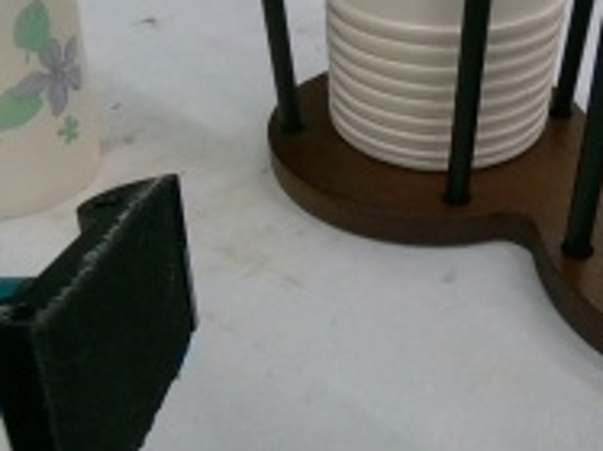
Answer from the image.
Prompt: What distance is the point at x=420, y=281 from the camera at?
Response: 18.6cm

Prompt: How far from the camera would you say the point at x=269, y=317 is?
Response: 18.0cm

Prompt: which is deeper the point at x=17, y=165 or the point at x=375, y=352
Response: the point at x=17, y=165

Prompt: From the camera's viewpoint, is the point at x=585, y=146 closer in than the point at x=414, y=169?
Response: yes

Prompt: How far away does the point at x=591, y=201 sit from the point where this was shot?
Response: 16.1cm

